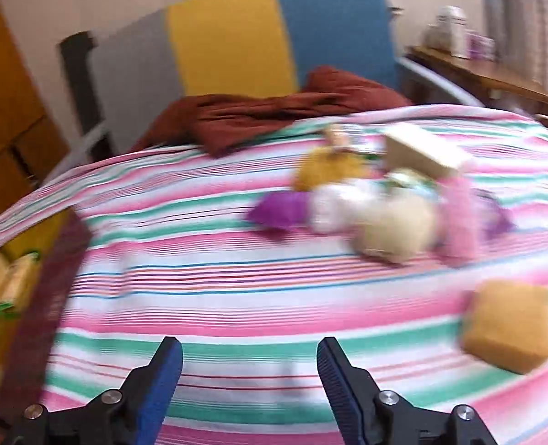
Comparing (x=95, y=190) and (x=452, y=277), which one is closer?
(x=452, y=277)

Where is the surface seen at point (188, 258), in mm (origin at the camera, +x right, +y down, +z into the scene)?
(-79, 33, 250)

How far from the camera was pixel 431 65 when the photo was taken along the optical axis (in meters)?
0.886

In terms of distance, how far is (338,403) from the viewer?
0.250 feet

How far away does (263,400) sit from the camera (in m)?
0.146

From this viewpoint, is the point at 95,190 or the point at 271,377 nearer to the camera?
the point at 271,377

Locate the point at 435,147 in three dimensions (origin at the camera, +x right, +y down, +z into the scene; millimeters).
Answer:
(172, -86, 258)

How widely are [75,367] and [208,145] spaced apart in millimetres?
325

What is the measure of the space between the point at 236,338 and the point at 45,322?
0.193 m

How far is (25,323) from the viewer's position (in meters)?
0.164

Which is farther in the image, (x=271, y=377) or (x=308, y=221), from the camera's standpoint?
(x=308, y=221)

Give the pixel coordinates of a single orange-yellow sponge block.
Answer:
[507, 327]

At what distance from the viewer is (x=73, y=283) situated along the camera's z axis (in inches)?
9.87

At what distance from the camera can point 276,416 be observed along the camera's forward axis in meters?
0.138

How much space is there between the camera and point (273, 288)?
213 millimetres

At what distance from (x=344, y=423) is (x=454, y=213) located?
0.617ft

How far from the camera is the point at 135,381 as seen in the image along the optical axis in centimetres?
7.2

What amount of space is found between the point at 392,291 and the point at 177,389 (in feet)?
0.562
